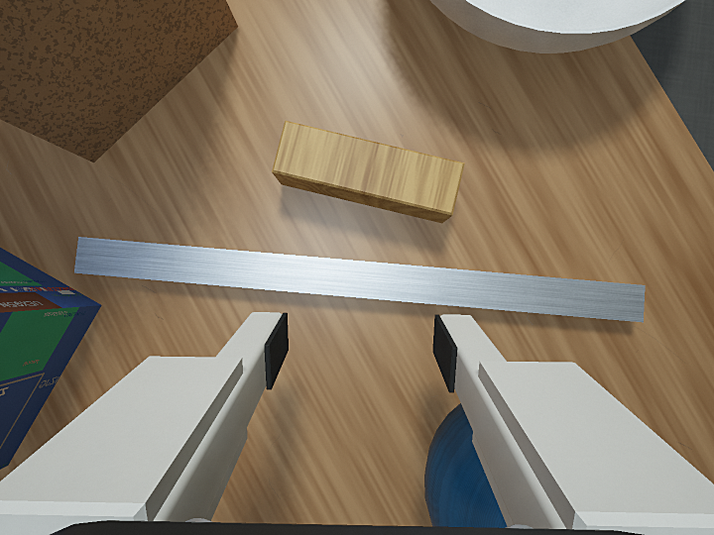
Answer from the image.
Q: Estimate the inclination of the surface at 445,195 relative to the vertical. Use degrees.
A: 90
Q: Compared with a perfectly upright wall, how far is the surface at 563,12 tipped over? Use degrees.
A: 89
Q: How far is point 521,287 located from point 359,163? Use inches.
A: 3
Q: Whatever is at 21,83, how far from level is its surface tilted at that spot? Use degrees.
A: 90
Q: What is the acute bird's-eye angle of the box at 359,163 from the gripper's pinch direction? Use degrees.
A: 13
